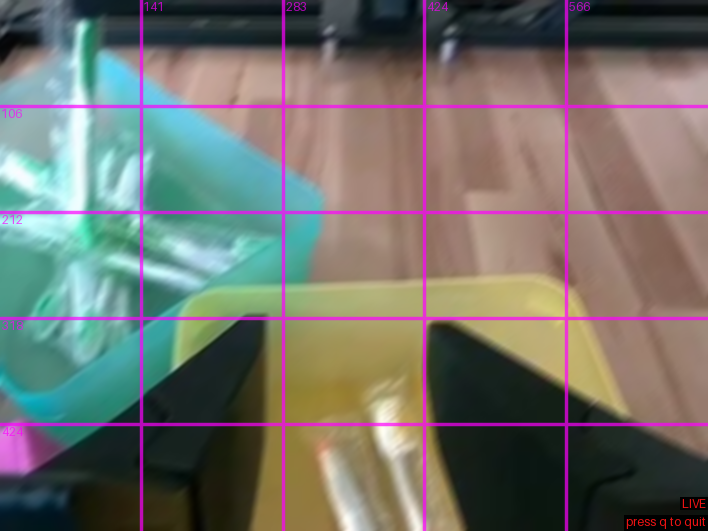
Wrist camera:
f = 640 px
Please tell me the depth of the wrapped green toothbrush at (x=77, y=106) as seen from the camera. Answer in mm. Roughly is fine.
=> 312
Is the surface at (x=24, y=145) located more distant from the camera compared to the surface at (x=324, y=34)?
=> Nope.
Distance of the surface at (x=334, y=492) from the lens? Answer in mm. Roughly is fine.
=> 294
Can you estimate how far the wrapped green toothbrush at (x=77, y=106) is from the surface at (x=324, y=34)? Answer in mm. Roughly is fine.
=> 307
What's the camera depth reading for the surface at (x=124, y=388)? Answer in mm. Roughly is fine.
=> 296
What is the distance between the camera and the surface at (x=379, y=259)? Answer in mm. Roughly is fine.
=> 407
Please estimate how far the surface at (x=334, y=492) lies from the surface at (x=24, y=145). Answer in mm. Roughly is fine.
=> 319
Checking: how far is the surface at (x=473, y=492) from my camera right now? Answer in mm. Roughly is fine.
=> 87
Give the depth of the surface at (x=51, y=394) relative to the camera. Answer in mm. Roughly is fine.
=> 258
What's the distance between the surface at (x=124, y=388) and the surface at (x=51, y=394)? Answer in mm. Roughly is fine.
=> 42
